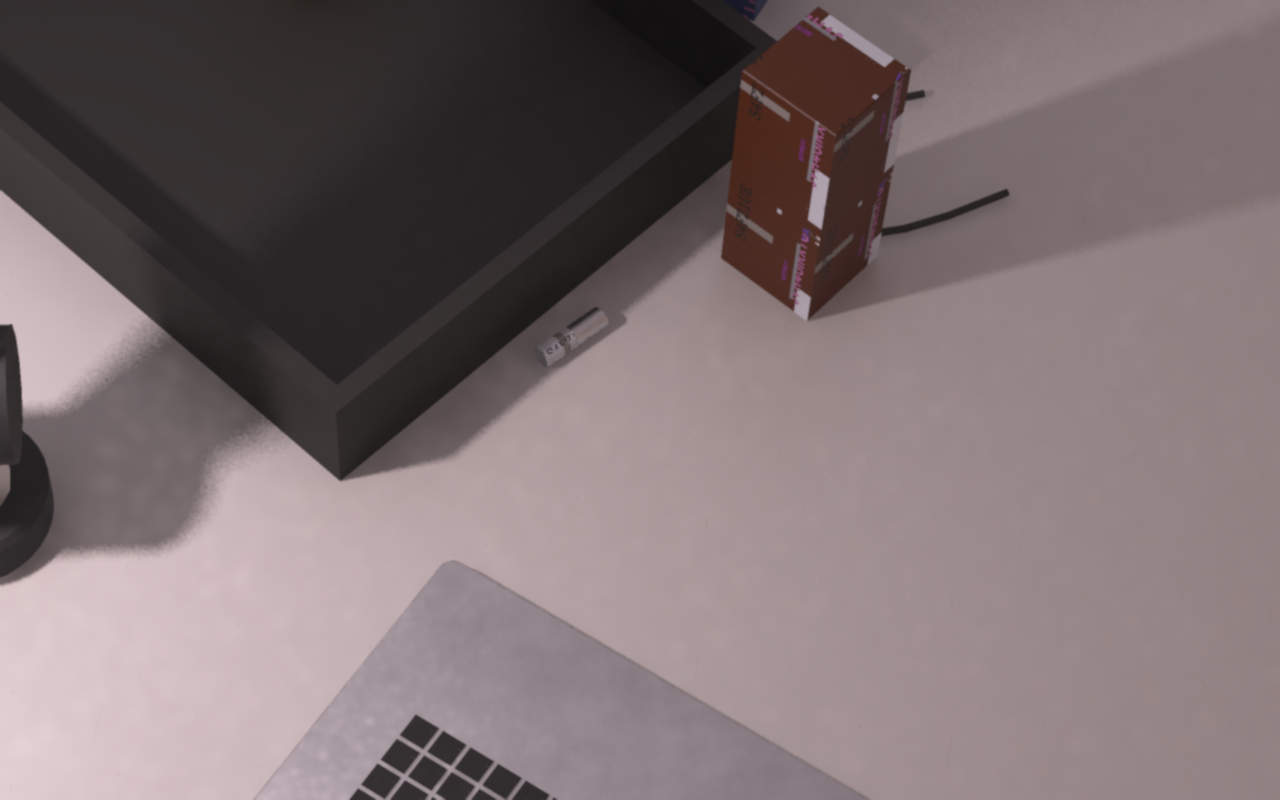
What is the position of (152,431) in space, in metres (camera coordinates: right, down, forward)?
(-0.298, 0.019, 1.895)

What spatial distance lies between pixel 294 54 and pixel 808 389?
0.424 metres

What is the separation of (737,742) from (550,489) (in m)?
0.209

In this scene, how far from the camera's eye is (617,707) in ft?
5.872

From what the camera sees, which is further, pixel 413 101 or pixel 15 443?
pixel 413 101

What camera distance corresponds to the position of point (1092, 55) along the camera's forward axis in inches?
82.76

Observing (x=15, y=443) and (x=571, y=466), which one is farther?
(x=571, y=466)

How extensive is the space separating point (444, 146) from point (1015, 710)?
1.759 ft

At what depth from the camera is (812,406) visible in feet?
6.329

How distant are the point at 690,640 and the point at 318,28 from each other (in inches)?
20.66

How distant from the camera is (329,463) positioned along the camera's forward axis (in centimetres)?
187.6

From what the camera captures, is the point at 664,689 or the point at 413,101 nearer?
the point at 664,689

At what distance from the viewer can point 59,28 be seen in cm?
206.8

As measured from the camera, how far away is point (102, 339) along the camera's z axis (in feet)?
6.339

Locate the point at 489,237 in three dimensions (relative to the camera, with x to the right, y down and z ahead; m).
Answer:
(-0.097, -0.104, 1.987)

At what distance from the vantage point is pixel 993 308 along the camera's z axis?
197.8cm

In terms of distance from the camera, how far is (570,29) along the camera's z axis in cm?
208.9

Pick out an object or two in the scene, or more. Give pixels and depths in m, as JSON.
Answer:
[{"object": "box", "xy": [813, 161], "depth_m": 1.844}]
